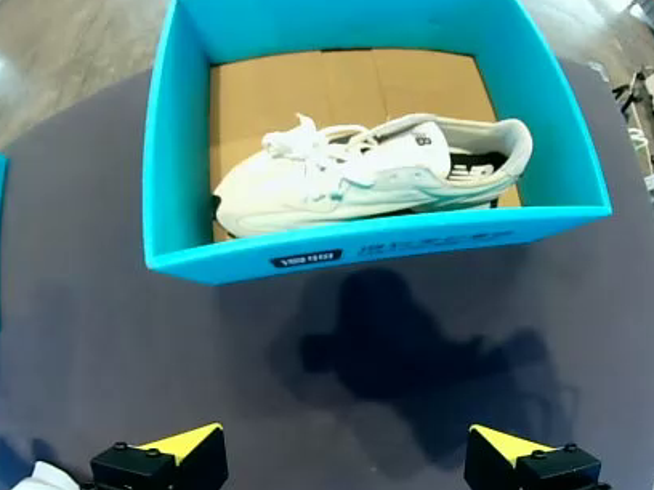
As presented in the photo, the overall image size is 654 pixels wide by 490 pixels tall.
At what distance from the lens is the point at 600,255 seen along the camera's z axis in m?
0.351

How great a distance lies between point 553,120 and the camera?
27.2cm

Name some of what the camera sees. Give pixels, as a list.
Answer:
- teal cardboard shoebox (366, 244)

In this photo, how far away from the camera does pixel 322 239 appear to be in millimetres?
214

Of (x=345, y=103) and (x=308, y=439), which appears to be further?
(x=345, y=103)

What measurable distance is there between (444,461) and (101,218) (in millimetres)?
505

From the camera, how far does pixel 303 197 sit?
0.898 feet

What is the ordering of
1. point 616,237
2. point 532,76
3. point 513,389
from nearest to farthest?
point 532,76, point 513,389, point 616,237

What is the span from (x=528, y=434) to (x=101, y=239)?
1.892 ft

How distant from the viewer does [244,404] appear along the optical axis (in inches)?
12.48

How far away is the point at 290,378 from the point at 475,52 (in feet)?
1.589

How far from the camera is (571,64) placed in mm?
420

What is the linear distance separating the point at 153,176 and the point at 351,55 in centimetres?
30.3

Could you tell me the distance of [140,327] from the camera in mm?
332

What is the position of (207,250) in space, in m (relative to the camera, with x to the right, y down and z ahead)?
(-0.076, 0.002, 0.206)

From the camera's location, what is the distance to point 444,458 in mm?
303

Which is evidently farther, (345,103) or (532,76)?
(345,103)

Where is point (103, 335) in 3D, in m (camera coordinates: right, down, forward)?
(-0.271, 0.094, 0.330)
